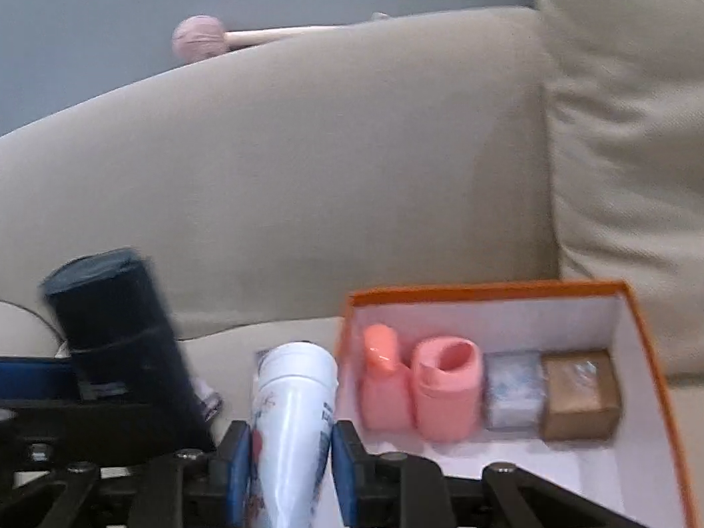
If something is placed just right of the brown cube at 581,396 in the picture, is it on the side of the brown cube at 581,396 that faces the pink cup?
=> no
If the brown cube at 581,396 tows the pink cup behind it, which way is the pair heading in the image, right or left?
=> right
